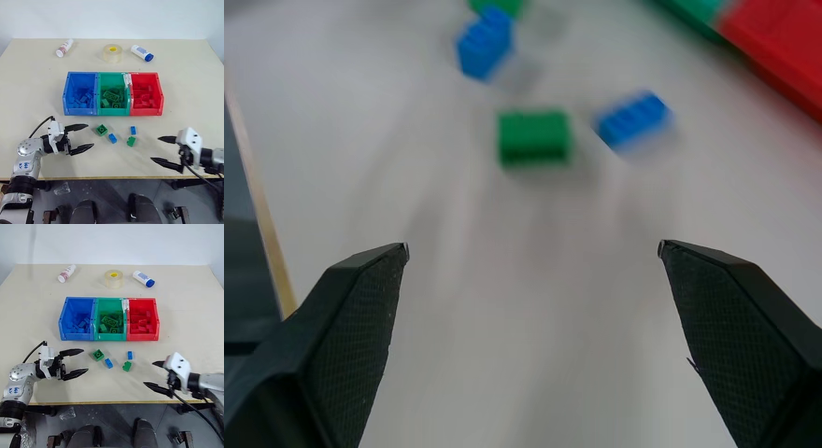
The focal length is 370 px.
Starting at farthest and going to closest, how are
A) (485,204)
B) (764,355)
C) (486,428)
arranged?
(485,204) → (486,428) → (764,355)

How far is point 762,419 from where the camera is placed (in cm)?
6.3

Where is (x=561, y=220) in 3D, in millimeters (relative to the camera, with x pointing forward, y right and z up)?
(163, 20, 1)

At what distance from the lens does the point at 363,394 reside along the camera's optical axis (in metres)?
0.072

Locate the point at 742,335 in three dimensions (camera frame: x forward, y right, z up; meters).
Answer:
(0.068, 0.042, -0.021)

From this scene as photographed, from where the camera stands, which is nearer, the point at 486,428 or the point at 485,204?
the point at 486,428

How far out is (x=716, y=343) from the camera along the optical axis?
0.248 feet

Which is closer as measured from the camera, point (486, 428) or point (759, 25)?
point (486, 428)

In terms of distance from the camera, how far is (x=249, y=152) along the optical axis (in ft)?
0.571

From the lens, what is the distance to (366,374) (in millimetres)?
73

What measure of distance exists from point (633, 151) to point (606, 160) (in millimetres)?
14

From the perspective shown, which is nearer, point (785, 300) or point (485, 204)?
point (785, 300)

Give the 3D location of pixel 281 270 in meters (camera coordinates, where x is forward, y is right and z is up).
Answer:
(0.158, -0.102, -0.020)

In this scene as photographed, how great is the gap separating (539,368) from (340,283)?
3.39 inches

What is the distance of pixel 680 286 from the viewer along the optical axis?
93 mm

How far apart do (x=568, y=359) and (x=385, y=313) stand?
0.244 ft

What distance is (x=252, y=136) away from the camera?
19.2cm

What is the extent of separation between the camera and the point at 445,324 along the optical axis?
14.0 centimetres

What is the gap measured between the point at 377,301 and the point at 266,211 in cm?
11.7

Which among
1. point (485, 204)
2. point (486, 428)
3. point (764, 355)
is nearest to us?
point (764, 355)

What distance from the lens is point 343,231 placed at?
16.5 centimetres

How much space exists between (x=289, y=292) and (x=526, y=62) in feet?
0.556

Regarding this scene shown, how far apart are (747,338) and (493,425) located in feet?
0.292
